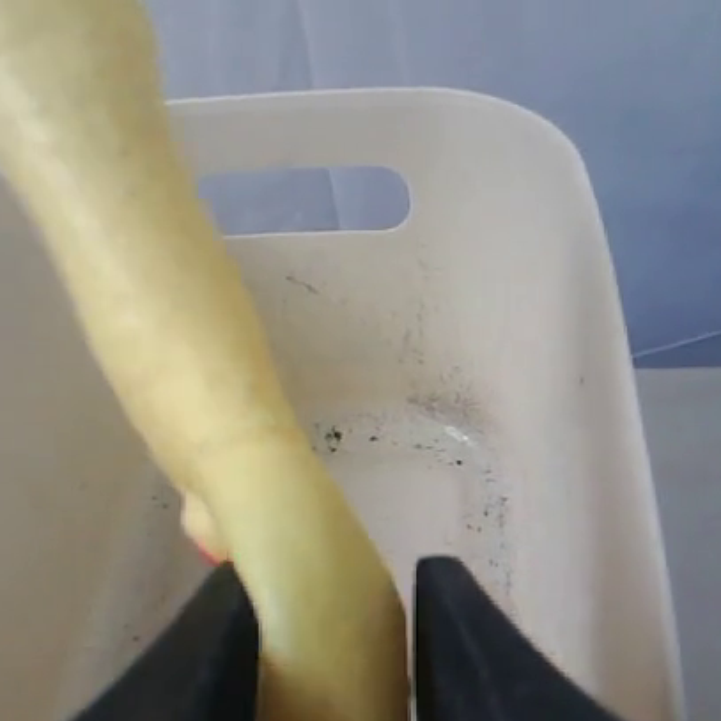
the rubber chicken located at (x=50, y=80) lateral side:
left
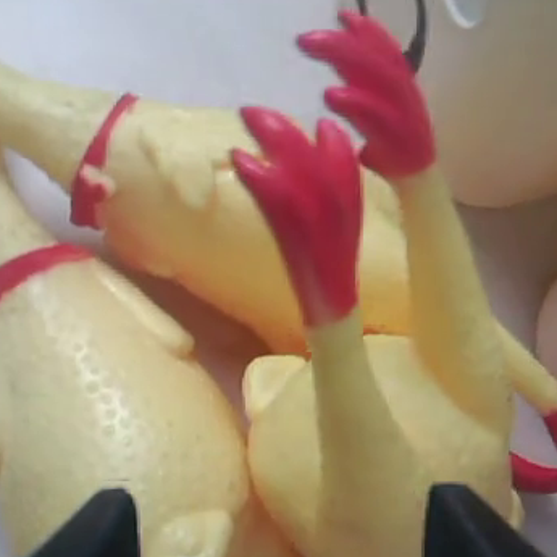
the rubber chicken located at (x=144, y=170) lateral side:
left
